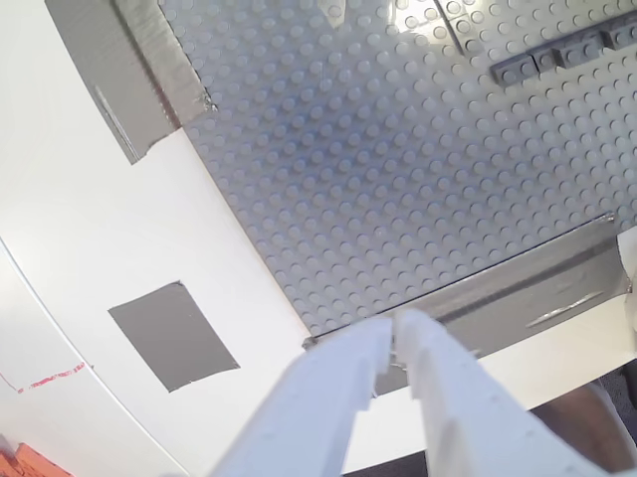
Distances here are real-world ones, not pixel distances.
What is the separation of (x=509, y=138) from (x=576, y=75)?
0.136ft

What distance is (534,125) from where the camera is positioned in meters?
0.209

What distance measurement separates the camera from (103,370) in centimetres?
27.2

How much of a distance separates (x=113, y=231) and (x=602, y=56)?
0.233m

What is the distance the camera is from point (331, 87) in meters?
0.205

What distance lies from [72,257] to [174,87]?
0.107 m

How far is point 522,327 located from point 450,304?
0.135ft

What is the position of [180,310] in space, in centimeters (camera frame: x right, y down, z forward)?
(-8.2, 4.5, 25.2)

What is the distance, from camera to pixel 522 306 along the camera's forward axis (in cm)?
24.5

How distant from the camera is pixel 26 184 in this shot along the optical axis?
227 mm

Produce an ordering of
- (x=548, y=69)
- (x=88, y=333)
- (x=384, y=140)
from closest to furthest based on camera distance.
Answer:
(x=548, y=69), (x=384, y=140), (x=88, y=333)

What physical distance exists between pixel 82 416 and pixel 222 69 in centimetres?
24.4

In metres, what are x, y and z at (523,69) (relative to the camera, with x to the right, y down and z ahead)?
(0.065, -0.056, 0.188)

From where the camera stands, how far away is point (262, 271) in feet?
0.795

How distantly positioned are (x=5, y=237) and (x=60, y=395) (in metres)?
0.114

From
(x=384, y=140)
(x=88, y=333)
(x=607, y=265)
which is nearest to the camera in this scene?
(x=384, y=140)

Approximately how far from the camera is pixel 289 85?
0.676 feet

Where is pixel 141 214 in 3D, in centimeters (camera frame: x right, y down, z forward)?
(-9.4, -0.2, 23.2)

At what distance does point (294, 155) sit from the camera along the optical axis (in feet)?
0.715

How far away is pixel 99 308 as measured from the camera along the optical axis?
254mm

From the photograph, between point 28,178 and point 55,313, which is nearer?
point 28,178

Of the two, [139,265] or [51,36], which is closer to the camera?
[51,36]
